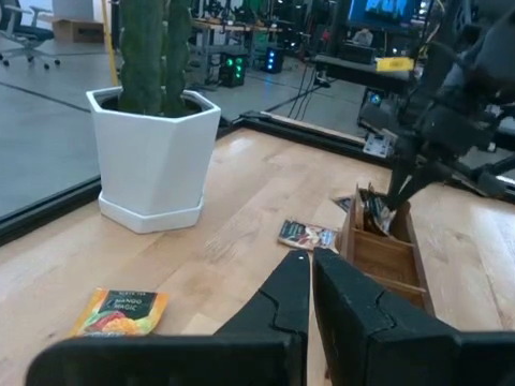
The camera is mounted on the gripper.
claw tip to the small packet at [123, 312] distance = 233 millimeters
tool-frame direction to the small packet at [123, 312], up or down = down
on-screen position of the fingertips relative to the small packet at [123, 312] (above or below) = above
